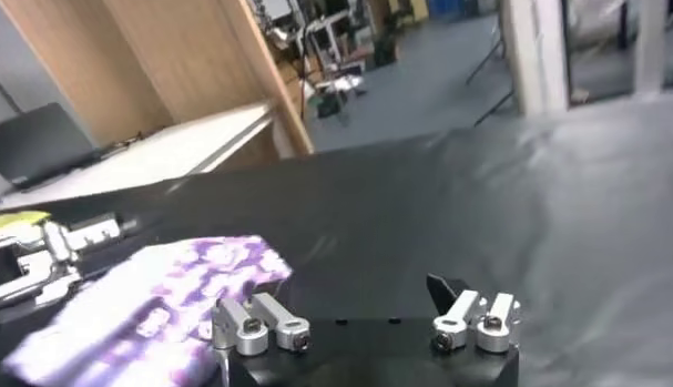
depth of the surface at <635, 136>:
346 millimetres
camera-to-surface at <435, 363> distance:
133 millimetres
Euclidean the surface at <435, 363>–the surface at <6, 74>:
3702 millimetres
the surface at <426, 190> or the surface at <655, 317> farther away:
The surface at <426, 190>
